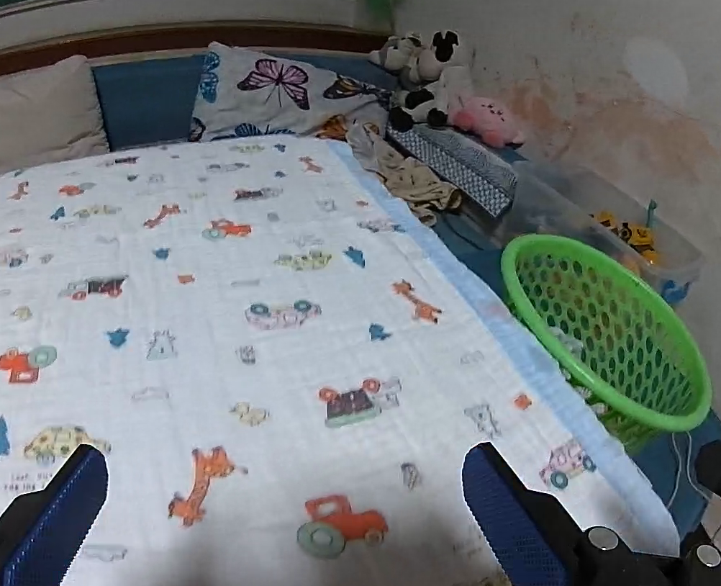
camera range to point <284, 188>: 49.0 centimetres
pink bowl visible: false
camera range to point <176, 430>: 22.1 centimetres
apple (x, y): not in frame
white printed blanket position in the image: <154, 295>
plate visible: false
